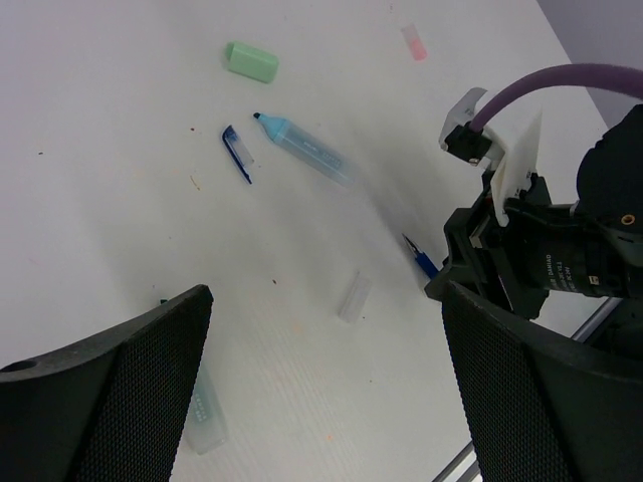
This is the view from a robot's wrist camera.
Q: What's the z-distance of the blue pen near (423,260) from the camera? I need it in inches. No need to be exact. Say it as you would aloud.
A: Fourteen inches
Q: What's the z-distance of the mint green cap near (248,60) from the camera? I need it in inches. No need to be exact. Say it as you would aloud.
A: Thirteen inches
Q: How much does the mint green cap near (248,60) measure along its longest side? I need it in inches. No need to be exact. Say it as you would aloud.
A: Two inches
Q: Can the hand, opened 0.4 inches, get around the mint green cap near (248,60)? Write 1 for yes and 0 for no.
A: 0
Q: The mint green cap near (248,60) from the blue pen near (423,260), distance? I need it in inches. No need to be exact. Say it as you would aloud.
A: Nine inches
